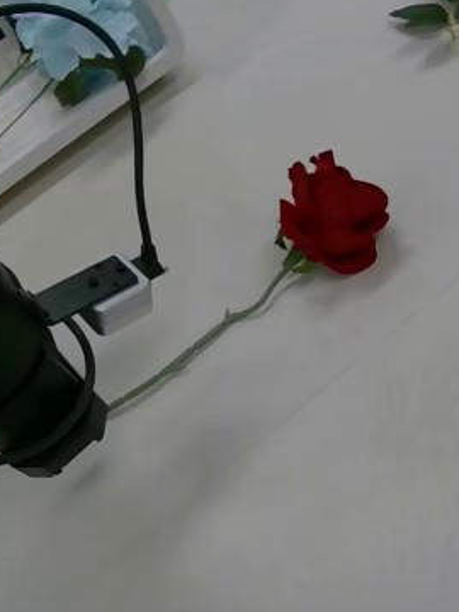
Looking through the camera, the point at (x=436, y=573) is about 35.6cm away.
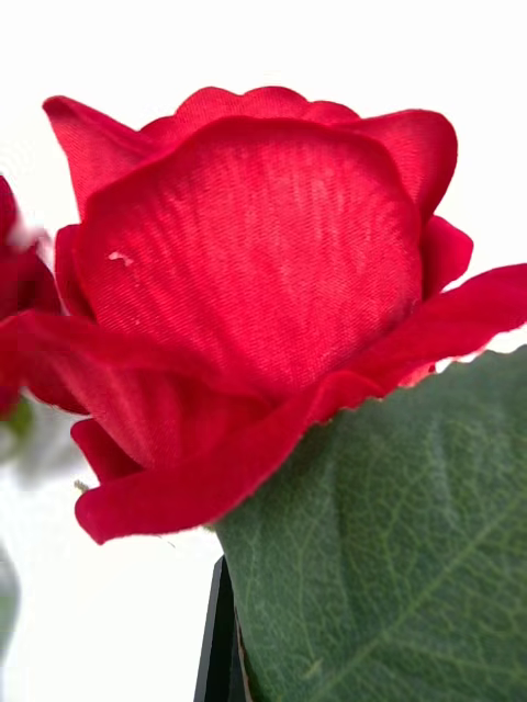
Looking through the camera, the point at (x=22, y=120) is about 14.0cm away.
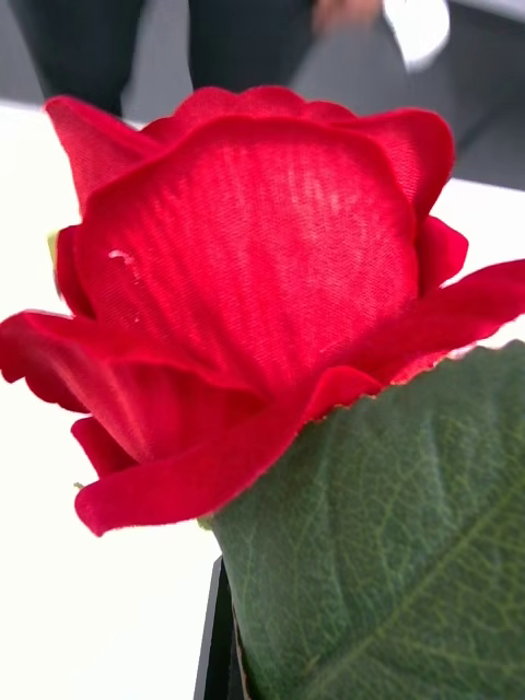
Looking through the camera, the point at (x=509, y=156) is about 169.4cm away.
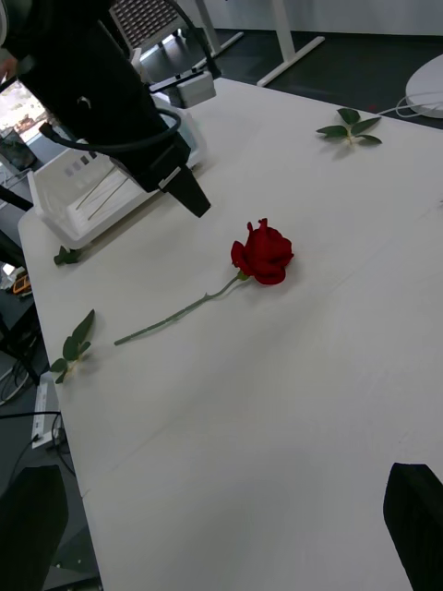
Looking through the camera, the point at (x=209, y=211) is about 67.8cm away.
